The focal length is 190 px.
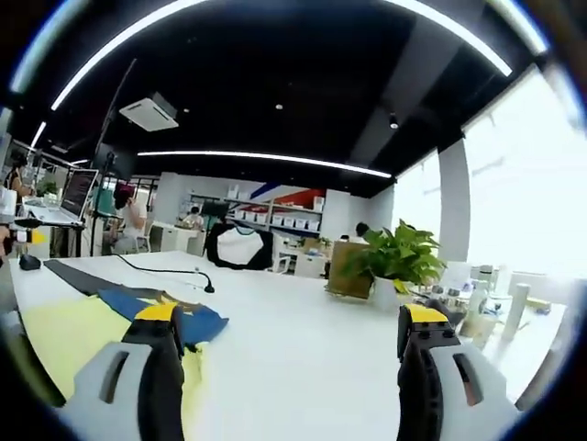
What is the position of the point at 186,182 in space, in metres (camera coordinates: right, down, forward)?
(-3.440, -1.225, 5.605)

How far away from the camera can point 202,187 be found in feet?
18.368

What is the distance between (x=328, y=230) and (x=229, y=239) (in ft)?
13.574

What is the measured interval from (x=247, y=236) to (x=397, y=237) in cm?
97.4

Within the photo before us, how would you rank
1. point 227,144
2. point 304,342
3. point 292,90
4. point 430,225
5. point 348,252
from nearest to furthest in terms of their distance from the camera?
point 304,342 → point 348,252 → point 292,90 → point 430,225 → point 227,144

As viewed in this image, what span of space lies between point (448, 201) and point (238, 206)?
5.056m

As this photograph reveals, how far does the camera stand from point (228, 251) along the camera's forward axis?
1.239m

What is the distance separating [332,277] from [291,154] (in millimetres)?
3657

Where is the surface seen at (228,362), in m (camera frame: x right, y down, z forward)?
(-0.107, 0.244, 0.252)

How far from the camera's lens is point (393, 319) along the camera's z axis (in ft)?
1.751

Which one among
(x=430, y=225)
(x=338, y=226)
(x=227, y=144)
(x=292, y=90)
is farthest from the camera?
(x=338, y=226)

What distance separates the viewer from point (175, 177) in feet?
18.209

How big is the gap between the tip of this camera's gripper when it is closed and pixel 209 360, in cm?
26.2

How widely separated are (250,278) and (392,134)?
2936mm

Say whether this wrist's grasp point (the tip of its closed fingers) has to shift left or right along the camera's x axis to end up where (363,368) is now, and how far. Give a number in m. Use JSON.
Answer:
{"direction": "right", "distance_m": 0.127}

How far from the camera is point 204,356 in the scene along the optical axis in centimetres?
24.0

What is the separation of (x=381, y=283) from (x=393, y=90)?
7.156 ft

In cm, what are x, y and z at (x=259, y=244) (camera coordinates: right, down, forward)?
(-21.8, 16.9, 128.3)

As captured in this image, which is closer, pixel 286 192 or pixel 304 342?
pixel 304 342

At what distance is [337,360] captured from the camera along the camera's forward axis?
0.994 ft

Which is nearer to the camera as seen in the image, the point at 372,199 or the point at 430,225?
the point at 430,225

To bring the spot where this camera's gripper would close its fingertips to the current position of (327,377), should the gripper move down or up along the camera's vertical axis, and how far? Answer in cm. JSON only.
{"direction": "down", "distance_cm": 21.5}

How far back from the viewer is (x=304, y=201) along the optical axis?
213.82 inches

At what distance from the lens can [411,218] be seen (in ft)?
10.227

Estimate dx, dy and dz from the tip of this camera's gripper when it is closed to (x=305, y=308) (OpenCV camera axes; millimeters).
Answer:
(38, 248, 488)

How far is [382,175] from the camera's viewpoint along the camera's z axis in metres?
3.826

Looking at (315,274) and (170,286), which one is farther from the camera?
(315,274)
